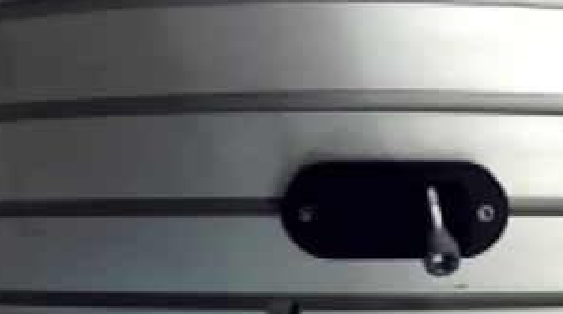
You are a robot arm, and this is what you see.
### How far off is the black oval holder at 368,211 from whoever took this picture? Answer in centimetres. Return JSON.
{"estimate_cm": 32.1}

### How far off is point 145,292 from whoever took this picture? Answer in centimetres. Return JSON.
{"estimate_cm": 35.8}

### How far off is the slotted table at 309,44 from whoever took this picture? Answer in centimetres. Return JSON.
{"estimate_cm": 32.0}

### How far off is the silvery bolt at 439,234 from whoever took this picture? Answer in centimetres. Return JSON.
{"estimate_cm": 29.1}

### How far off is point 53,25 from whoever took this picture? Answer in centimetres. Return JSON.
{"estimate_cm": 32.7}

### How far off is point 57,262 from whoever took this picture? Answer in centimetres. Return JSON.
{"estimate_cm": 35.7}

